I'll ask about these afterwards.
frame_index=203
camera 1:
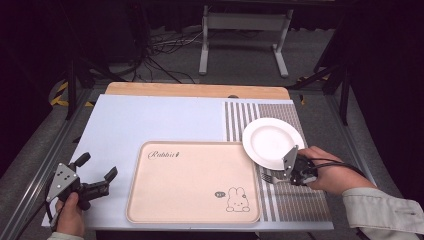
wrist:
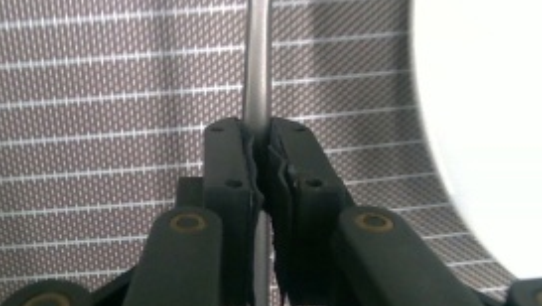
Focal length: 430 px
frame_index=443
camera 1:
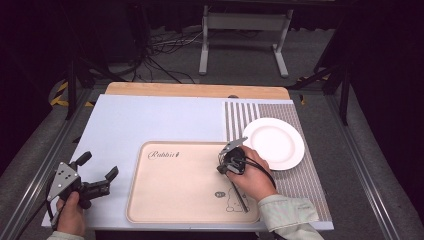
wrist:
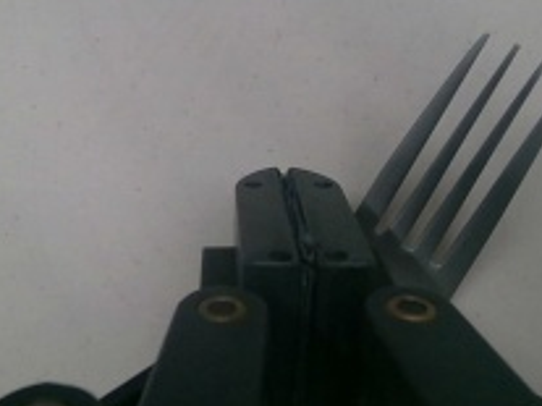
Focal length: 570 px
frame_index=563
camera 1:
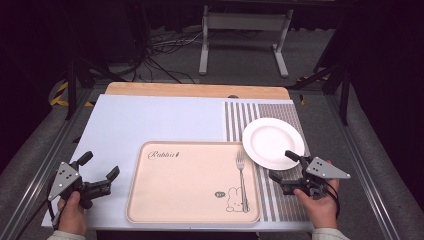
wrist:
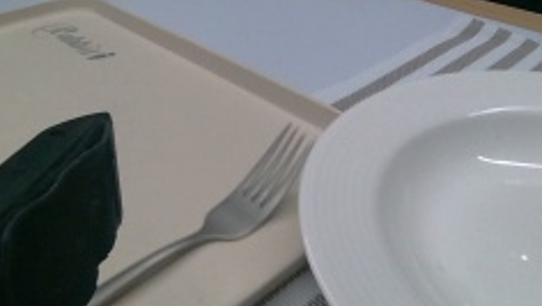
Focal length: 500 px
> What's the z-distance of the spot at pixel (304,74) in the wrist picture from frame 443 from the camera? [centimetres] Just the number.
12.9
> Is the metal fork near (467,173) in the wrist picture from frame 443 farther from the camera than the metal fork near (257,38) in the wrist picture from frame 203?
Yes.
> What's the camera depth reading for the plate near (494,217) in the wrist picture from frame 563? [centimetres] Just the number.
21.4
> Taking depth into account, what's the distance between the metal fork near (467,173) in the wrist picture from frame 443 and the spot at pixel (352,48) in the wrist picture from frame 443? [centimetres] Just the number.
4.0
